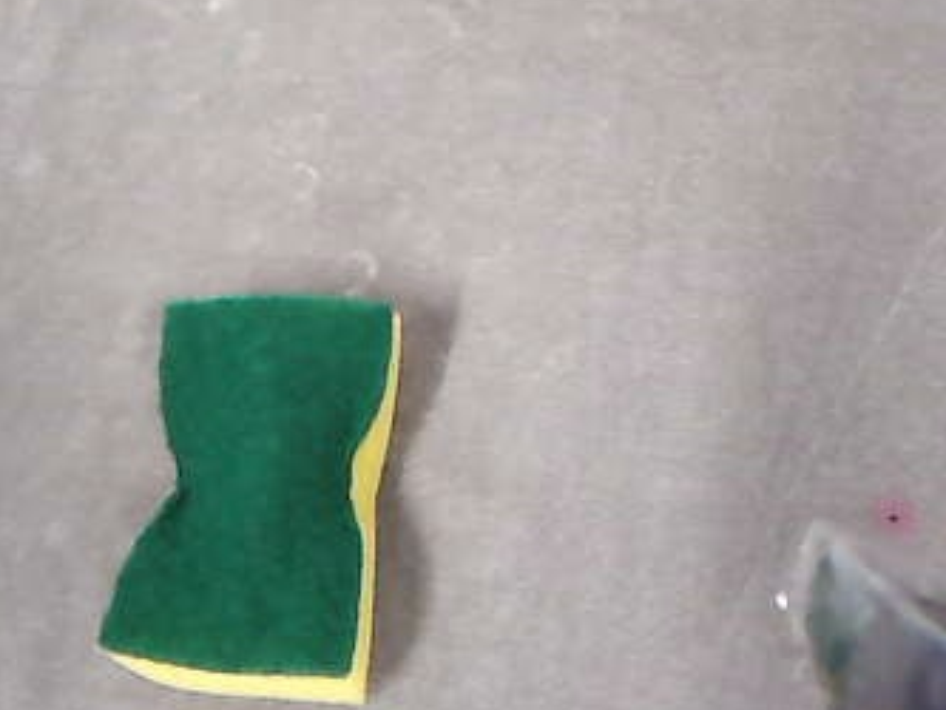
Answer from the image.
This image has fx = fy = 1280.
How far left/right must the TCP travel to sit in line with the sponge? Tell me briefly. About 32 millimeters to the left, I think.
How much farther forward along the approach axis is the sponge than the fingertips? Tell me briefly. The sponge: 153 millimeters.
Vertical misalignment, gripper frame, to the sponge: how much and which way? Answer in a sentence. Nudge it 103 millimeters down.
